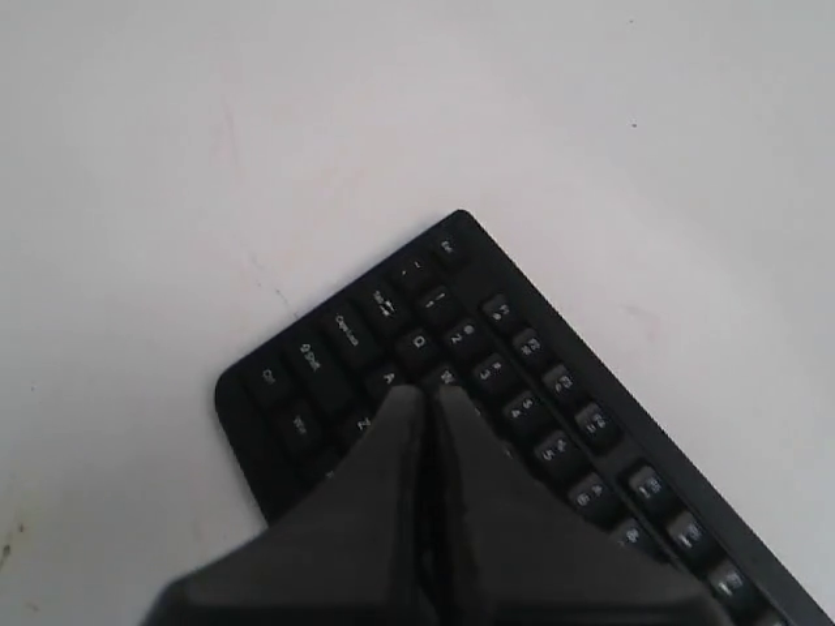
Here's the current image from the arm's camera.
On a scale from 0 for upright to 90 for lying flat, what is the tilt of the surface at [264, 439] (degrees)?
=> 76
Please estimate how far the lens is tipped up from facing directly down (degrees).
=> 22
